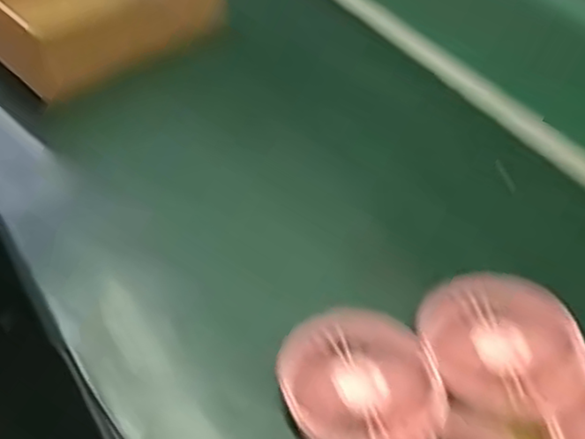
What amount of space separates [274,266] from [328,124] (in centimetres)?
13.5

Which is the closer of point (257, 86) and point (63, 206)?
point (63, 206)

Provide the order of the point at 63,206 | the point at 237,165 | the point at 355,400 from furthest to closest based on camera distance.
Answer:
the point at 237,165
the point at 63,206
the point at 355,400

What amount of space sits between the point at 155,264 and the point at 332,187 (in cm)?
17.5

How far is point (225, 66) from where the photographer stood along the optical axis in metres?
0.579

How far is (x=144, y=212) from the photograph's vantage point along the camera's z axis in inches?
21.57

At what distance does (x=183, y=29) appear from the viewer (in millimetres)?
645

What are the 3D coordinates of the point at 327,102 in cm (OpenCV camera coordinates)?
(2.8, -10.5, 61.5)

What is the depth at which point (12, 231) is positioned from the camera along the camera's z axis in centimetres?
47.8

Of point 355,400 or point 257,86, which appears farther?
point 257,86

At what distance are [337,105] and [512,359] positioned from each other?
0.920 ft

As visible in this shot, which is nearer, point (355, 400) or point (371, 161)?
point (355, 400)

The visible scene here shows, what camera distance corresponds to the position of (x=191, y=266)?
56.5 centimetres

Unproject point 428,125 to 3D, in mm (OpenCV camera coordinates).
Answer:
(117, -84, 637)

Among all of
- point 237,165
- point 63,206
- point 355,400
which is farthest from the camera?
point 237,165

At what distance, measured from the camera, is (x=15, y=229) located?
1.574 feet

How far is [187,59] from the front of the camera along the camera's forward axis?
0.566 metres

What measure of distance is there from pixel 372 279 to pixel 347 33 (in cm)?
22.0

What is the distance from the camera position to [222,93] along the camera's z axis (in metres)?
0.578

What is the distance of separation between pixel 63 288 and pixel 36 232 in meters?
0.047

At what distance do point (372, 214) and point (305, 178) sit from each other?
0.068m

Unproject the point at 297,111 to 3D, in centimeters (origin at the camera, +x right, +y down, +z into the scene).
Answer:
(0.2, -9.5, 60.7)

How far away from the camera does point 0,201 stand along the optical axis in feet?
1.562
